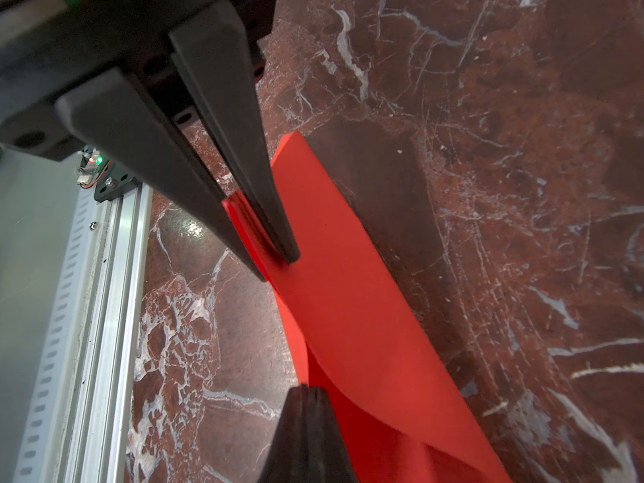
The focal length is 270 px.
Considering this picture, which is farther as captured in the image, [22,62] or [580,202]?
[580,202]

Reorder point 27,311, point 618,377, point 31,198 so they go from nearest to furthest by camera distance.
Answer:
1. point 618,377
2. point 27,311
3. point 31,198

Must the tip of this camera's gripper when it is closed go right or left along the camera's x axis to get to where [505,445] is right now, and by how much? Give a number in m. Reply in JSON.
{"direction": "right", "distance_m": 0.084}

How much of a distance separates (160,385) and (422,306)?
19.2 centimetres

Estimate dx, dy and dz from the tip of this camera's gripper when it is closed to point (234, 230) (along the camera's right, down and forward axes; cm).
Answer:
(-2.6, -5.5, 0.0)

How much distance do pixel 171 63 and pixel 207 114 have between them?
21mm

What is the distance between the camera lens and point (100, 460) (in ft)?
0.627

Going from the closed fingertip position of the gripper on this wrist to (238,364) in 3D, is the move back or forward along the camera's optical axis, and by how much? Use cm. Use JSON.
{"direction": "forward", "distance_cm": 8.3}

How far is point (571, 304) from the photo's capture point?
5.11 inches

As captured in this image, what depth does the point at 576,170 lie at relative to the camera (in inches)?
5.79

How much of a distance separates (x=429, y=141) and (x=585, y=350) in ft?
0.416

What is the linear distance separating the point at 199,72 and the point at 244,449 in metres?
0.181

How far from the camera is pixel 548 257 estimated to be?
13.9 cm

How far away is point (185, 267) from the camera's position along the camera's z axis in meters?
0.225

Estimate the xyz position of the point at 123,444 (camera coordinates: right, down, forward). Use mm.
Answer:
(-146, 139, 189)

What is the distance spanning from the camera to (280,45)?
27.8cm

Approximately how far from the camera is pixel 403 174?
0.181m

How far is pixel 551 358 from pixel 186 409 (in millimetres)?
210

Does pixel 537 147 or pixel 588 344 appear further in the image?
pixel 537 147

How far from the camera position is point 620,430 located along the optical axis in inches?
4.42

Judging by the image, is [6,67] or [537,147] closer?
[6,67]

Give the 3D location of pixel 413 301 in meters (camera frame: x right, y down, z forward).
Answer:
(0.050, 0.031, 0.153)

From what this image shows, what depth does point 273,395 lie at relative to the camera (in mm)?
163

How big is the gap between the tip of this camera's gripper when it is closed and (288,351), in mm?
76

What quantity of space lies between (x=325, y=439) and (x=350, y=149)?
0.573ft

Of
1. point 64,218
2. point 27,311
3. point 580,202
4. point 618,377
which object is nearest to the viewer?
point 618,377

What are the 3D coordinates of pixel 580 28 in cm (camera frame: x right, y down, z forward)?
(15.1, -11.7, 17.1)
